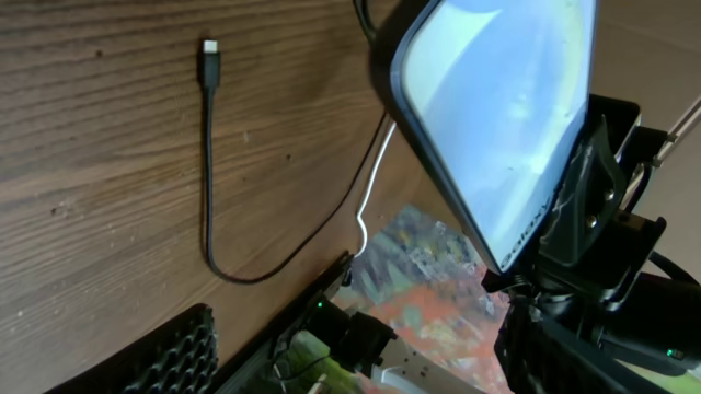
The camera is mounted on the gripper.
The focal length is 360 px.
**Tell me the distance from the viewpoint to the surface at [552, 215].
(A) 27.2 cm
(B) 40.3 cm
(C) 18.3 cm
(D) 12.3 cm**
C

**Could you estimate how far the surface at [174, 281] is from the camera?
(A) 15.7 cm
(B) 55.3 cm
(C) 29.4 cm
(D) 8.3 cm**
C

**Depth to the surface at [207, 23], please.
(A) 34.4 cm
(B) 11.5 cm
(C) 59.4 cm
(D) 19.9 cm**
D

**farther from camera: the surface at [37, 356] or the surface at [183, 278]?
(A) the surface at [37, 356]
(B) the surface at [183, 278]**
B

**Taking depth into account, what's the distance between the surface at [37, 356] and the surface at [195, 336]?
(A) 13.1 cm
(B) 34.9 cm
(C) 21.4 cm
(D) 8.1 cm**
C

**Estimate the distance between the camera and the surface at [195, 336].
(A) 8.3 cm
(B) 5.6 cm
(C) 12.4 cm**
A

